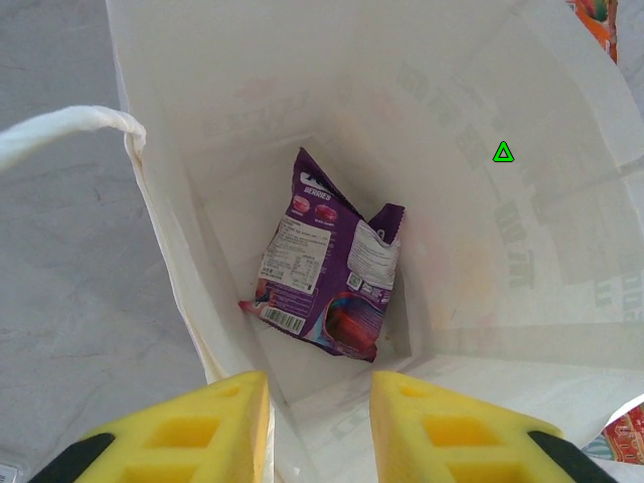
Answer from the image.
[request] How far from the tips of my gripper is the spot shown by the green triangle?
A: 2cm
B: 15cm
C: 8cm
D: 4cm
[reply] B
